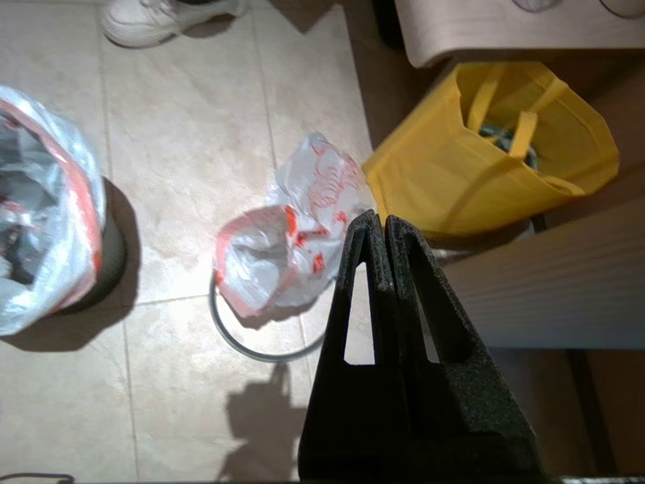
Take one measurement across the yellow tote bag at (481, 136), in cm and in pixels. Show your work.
Actual span ≈ 25.5 cm
Edges: (456, 68), (513, 221)
Apparent span = √((513 - 456)² + (221 - 68)²) = 163 px
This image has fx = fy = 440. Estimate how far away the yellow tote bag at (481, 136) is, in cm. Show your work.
Distance = focal length × actual span / apparent span = 440 × 25.5 / 163 = 68.8 cm
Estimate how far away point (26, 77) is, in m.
0.790
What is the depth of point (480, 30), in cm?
57.2
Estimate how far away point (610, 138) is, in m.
0.671
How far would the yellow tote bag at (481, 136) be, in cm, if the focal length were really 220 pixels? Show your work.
Distance = focal length × actual span / apparent span = 220 × 25.5 / 163 = 34.4 cm
